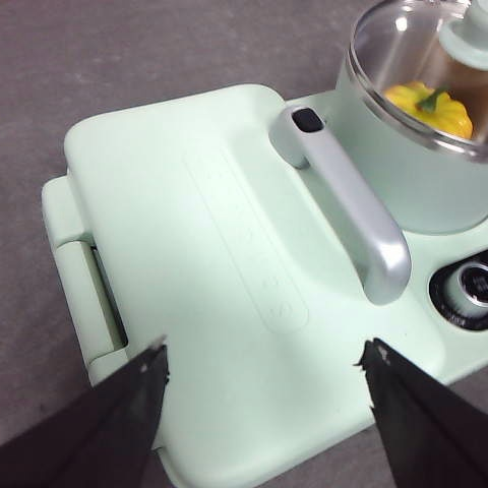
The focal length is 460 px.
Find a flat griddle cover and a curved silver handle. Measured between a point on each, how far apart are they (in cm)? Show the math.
Flat griddle cover: at (210, 255), depth ≈ 27.6 cm
Curved silver handle: at (351, 214), depth ≈ 26.2 cm
Gap across the image ≈ 8.5 cm
Depth gap = 27.6 − 26.2 = 1.4 cm
Straight-line distance = √(gap across the image² + depth gap²) = √(8.5² + 1.4²) = 8.6 cm
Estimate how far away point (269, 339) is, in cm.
25.3
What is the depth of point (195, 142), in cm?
32.0
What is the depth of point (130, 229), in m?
0.279
